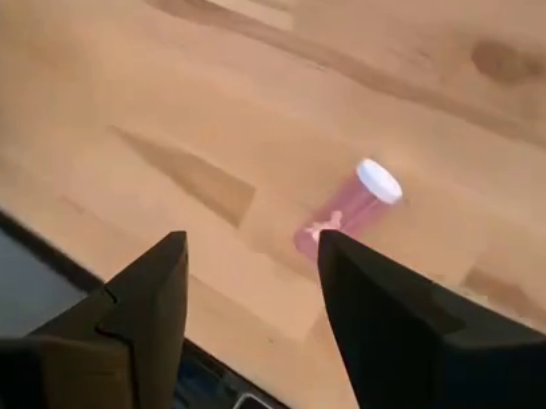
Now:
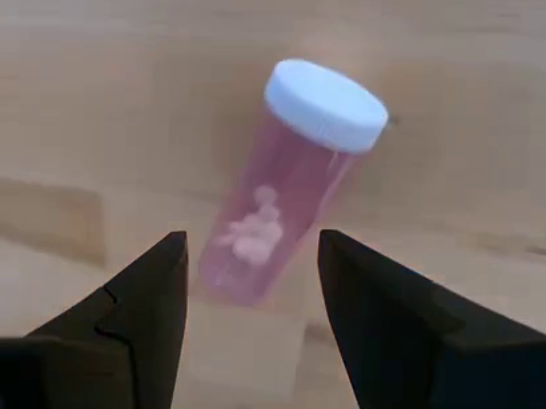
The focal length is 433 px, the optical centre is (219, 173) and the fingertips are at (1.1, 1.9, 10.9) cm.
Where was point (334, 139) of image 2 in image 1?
[381, 197]
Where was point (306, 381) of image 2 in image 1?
[318, 336]
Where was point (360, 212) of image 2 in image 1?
[378, 236]
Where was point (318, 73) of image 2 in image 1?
[379, 167]
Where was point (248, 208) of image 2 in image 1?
[325, 218]
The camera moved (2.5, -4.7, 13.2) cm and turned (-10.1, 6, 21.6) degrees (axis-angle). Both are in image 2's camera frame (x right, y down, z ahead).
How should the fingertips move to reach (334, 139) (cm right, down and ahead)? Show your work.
Same point in image 1: (381, 197)
Lens distortion: small
Without the rotation = (381, 197) rotated by (10.1, -6, -21.6) degrees = (318, 70)
Shift in y = 70 − 139 = -69 px
Pixels from centre = 70 − 173 = -103 px
Depth = (focal length × move down − pixels from centre × move ahead) ÷ shift = (433 × (-4.7) − (-103) × 13.2) ÷ (-69) = (-2035.1 − (-1359.6)) ÷ (-69) = -675.5 ÷ (-69) = 9.8 cm
Right of the camera = (x − centre x) × depth ÷ focal length = (334 − 219) × 9.8 ÷ 433 = 2.6 cm
Down from the camera = (y − centre y) × depth ÷ focal length = (139 − 173) × 9.8 ÷ 433 = -0.8 cm
From the fingertips = (right, down, depth) − fingertips = (2.6, -0.8, 9.8) − (1.1, 1.9, 10.9) = (1.5, -2.7, -1.1) cm
If I closed now, would that point be between the fingertips? no
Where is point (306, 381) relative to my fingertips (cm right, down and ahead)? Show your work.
Same point in image 1: (318, 336)
Lens distortion: small
Without the rotation = (318, 336) rotated by (10.1, -6, -21.6) degrees = (305, 217)
Shift in y = 217 − 381 = -164 px
Pixels from centre = 217 − 173 = 44 px
Depth = (focal length × move down − pixels from centre × move ahead) ÷ shift = (433 × (-4.7) − 44 × 13.2) ÷ (-164) = (-2035.1 − 580.8) ÷ (-164) = -2615.9 ÷ (-164) = 16.0 cm
Right of the camera = (x − centre x) × depth ÷ focal length = (306 − 219) × 16.0 ÷ 433 = 3.2 cm
Down from the camera = (y − centre y) × depth ÷ focal length = (381 − 173) × 16.0 ÷ 433 = 7.7 cm
From the fingertips = (right, down, depth) − fingertips = (3.2, 7.7, 16.0) − (1.1, 1.9, 10.9) = (2.1, 5.8, 5.1) cm
If I closed now, would that point be between the fingertips? no
